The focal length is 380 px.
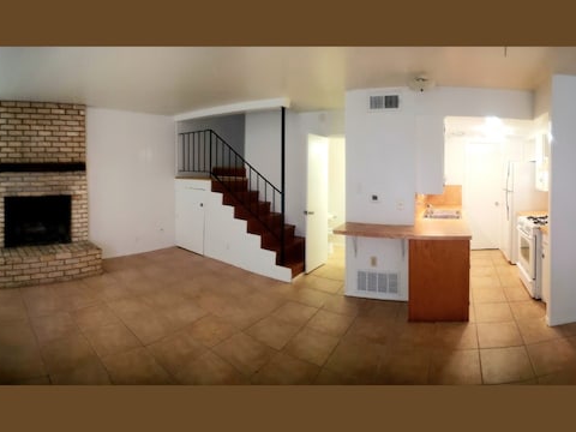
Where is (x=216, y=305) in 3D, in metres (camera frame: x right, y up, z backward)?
(-0.78, -0.98, -4.12)

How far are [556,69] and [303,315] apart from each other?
324cm

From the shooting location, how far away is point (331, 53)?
3.16 metres

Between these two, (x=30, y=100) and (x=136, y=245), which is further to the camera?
(x=136, y=245)

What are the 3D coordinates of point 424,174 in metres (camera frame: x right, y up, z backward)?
(1.54, 0.47, -4.40)

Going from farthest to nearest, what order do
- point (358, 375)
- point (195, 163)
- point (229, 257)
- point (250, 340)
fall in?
point (195, 163) > point (229, 257) > point (250, 340) > point (358, 375)

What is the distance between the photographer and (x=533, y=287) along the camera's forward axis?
14.6 feet

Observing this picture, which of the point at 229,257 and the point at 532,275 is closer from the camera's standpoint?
the point at 532,275

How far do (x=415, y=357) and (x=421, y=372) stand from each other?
236mm

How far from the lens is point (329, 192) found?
741cm

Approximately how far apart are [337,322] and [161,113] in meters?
4.80

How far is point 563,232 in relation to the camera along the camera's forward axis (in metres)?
3.74

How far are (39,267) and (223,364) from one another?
10.8ft

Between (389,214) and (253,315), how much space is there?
195cm

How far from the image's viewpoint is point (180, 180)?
682 cm

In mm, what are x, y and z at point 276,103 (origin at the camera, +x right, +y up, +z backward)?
(-157, 1492, -5057)

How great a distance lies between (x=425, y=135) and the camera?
4.38 meters

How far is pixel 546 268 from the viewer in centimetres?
413

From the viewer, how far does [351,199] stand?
15.2 feet

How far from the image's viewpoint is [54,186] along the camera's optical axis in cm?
552

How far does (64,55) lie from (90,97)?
6.70ft

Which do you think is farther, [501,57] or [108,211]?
[108,211]

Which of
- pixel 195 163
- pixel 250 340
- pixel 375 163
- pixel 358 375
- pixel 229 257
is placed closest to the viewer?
pixel 358 375
